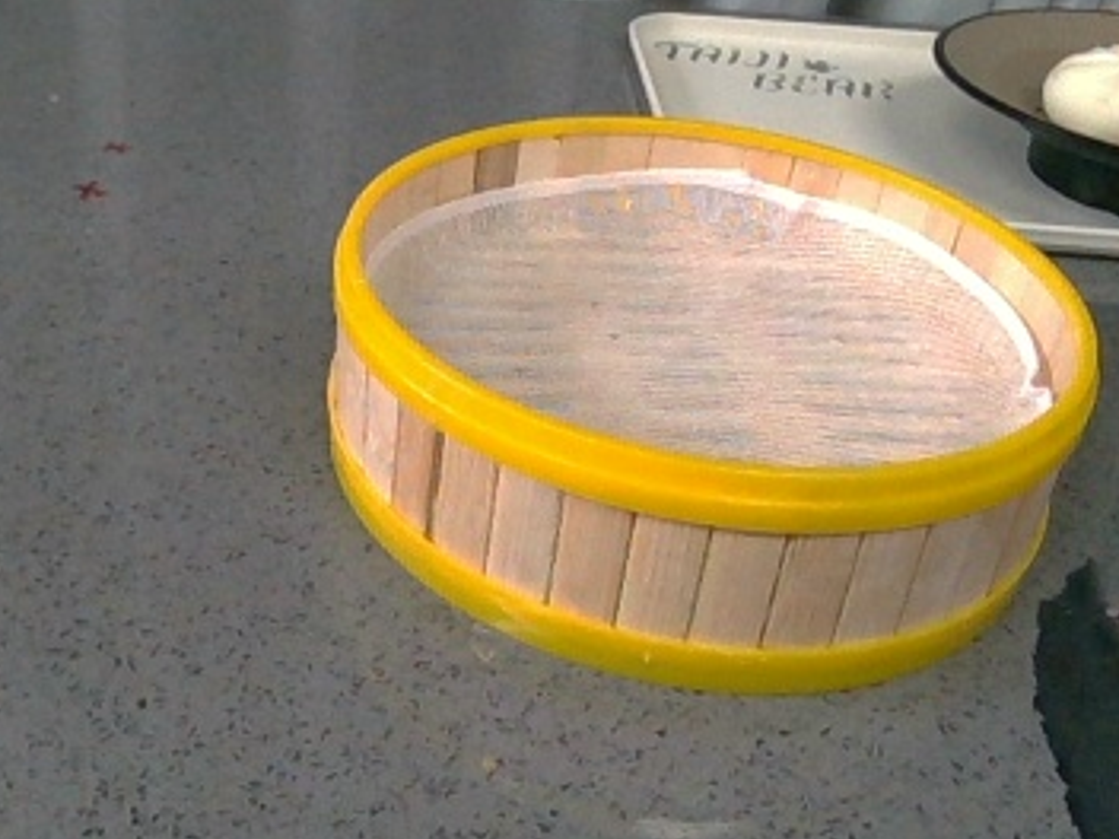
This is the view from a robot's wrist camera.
Operator: Dragging the cream-white bun seen at (1117,96) to the left in the image: toward the centre or away from the centre? Format: JSON
Robot: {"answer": "toward the centre"}
Operator: If this picture were projected onto a translucent screen, which side would the cream-white bun seen at (1117,96) be on for someone watching from behind it: right or left? Format: JSON
Robot: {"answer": "left"}
Operator: Is the arm more likely to bump nearby things while moving the cream-white bun seen at (1117,96) than while moving the steamer basket seen at (634,557)? Format: JSON
Robot: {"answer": "no"}
Operator: If the left arm grips the steamer basket seen at (634,557) across its width and the right arm grips the cream-white bun seen at (1117,96) the same way, which arm's gripper is open wider, right arm or left arm? Format: JSON
Robot: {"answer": "left arm"}
